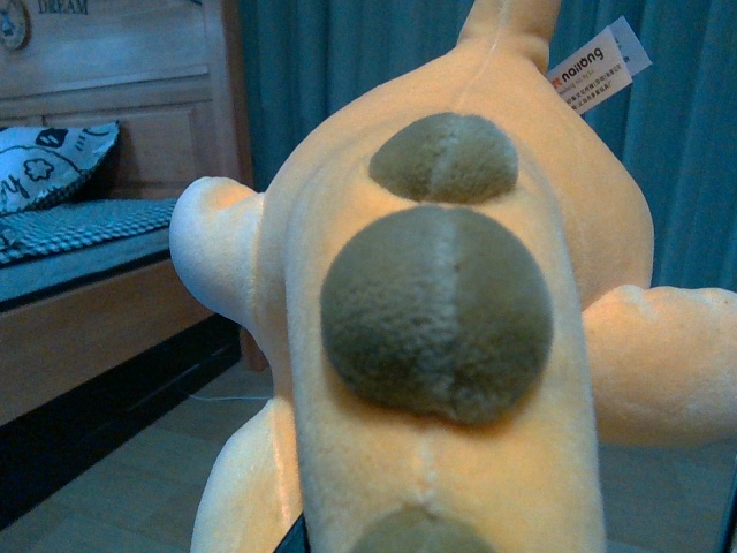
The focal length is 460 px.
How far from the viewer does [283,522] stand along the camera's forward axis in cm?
10.4

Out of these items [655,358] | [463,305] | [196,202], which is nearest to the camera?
[463,305]

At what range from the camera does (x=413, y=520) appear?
0.06m

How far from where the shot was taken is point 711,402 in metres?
0.10

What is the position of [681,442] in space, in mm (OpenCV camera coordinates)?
(72, 37, 104)

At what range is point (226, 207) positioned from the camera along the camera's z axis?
0.14 meters

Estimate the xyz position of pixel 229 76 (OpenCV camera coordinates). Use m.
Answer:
(-0.293, -0.433, 0.962)

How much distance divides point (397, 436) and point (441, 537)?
0.01m

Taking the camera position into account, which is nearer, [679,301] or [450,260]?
[450,260]

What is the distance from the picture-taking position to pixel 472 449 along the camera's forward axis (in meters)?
0.07

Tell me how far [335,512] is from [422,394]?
0.02m

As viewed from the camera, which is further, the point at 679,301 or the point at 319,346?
the point at 679,301

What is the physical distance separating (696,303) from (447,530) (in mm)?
89

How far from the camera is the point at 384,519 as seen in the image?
0.215 feet

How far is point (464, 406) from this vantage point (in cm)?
6.7

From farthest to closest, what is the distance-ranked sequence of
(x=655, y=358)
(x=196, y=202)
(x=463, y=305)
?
1. (x=196, y=202)
2. (x=655, y=358)
3. (x=463, y=305)

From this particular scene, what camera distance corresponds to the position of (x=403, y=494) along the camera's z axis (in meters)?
0.07

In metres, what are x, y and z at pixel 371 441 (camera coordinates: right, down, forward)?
(0.000, 0.024, 0.069)

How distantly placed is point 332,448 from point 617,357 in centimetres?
6.9

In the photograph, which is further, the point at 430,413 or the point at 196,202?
the point at 196,202

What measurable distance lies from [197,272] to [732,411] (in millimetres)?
140

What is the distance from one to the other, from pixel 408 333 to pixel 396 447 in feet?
0.06

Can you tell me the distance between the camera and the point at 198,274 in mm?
135
